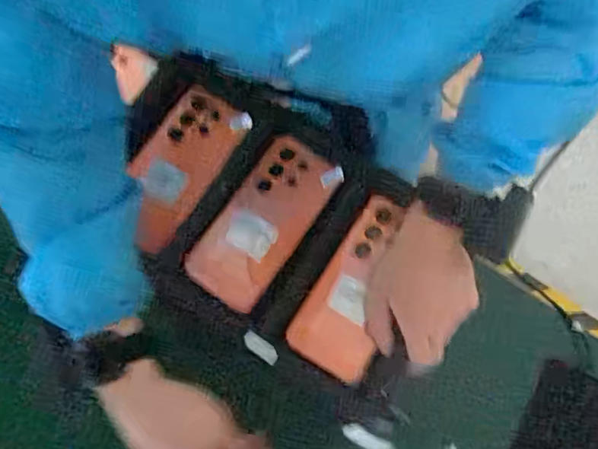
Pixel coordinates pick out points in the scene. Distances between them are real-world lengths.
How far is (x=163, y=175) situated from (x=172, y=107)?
0.071 m

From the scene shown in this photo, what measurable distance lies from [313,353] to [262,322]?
5.6 centimetres

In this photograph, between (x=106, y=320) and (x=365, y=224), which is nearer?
(x=106, y=320)

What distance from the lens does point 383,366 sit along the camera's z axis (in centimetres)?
51.6

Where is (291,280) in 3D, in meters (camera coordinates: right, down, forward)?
(-0.008, 0.054, 0.543)

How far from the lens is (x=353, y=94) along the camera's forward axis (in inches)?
20.64

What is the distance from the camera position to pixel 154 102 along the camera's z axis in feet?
1.880

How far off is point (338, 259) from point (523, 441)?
1.038 feet

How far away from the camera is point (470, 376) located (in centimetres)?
67.6

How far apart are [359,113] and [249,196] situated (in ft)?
0.460

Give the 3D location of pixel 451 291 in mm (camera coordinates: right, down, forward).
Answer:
(139, 61, 512)

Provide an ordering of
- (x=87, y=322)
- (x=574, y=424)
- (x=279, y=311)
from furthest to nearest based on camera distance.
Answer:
(x=574, y=424), (x=279, y=311), (x=87, y=322)

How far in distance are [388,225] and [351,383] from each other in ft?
0.504

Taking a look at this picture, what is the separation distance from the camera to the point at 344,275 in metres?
0.543

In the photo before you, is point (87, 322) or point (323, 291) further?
point (323, 291)

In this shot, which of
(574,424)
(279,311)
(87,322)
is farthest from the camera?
(574,424)

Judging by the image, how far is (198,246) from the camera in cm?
55.3

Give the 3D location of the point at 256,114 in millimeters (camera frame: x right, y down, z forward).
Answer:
(-43, -112, 572)

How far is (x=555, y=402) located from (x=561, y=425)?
0.94 inches

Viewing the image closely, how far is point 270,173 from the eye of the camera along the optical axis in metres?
0.563

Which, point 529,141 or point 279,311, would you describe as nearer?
point 529,141

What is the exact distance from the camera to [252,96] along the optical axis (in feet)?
1.891

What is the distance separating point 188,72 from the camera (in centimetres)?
58.0
